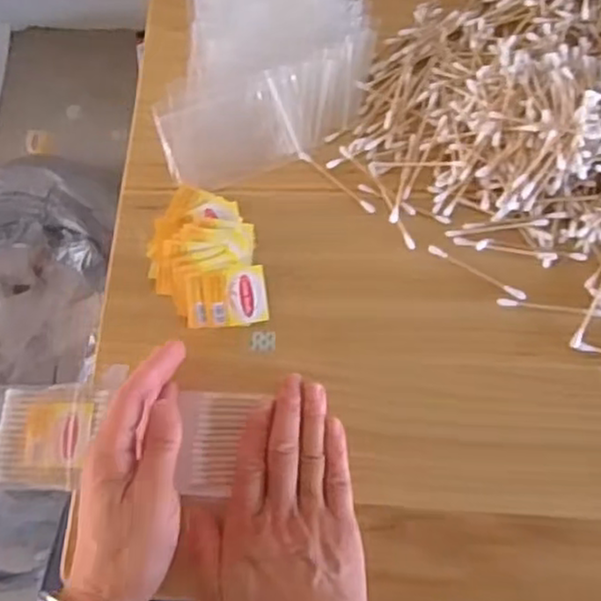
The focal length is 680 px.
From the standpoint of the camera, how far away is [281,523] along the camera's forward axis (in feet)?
1.478

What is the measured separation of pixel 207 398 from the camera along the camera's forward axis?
0.496 meters

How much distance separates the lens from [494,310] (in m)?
0.513

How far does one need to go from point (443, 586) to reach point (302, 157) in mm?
310

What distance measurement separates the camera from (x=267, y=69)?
20.85 inches

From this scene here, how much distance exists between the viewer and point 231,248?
50.4 centimetres

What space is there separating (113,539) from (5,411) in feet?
0.520

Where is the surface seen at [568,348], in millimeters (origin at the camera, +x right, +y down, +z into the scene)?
(192, 31, 504)

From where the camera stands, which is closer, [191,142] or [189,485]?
[189,485]

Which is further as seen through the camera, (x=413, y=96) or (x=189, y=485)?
(x=413, y=96)

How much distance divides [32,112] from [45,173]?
318mm

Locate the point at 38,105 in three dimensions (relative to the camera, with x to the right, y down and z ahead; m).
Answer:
(-0.533, -0.398, 1.319)

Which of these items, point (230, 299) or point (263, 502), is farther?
point (230, 299)

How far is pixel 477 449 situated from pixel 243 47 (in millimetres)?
351

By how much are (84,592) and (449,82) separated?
1.429ft

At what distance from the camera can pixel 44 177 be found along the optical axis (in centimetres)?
109.1

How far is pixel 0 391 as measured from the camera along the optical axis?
0.499 meters

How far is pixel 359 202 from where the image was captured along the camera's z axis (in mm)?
526

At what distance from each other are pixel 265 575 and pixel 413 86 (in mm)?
373

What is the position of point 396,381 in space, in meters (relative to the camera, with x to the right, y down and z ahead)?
(0.068, 0.054, 0.505)

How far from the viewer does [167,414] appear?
0.423 m
